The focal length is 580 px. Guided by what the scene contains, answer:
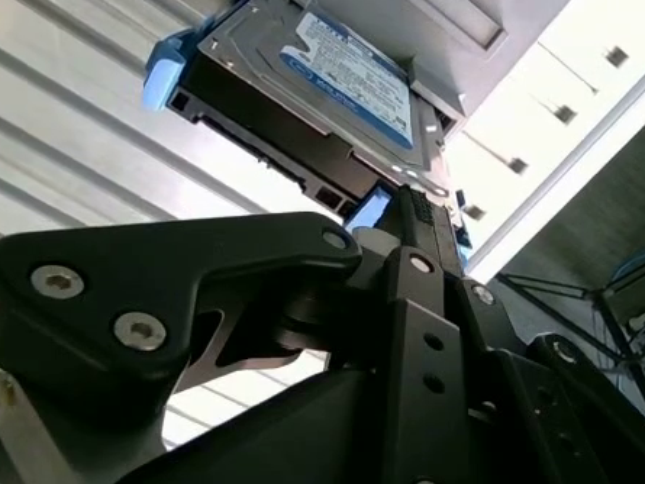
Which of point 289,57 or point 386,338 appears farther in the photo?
point 289,57

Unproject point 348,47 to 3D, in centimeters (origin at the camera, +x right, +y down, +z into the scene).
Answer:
(1.2, -8.9, 26.5)

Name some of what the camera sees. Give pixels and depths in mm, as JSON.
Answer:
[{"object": "disk", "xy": [334, 80], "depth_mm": 218}]

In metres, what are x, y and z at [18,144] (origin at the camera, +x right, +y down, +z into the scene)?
(-0.183, -0.059, 0.364)

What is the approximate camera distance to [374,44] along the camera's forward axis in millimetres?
306

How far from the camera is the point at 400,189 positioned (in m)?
0.153

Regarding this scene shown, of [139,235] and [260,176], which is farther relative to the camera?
[260,176]

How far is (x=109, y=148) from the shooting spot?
1.182ft

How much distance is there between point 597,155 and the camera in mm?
333

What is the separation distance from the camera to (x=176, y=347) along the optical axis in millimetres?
75

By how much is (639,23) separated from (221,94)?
243mm

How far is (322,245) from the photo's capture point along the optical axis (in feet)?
0.357

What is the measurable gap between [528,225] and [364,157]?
0.700 feet

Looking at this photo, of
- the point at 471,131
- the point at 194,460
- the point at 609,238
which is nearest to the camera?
the point at 194,460

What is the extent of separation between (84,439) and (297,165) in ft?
0.416

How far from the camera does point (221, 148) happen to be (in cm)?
35.4

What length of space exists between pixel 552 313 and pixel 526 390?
3.773 feet

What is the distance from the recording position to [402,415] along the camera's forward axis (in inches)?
2.87
